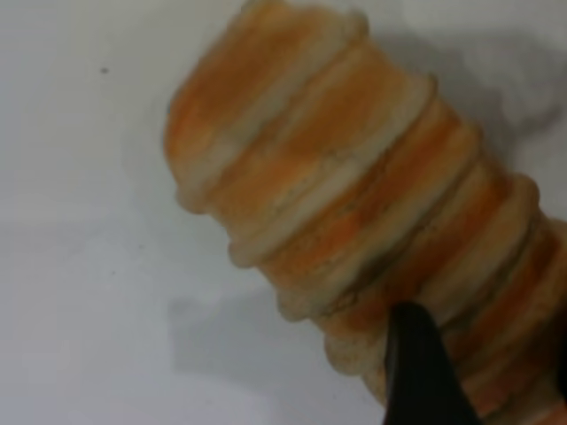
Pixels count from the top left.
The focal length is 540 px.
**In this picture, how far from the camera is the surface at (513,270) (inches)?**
4.9 inches from the camera.

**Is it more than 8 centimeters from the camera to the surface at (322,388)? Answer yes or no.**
yes

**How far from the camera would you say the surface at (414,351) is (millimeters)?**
About 100 millimeters.

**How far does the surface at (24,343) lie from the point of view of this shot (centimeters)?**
About 17.8 centimeters.

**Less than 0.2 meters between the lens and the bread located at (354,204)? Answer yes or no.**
yes

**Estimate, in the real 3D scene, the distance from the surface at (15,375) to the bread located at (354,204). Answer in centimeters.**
I get 13.3 centimeters.

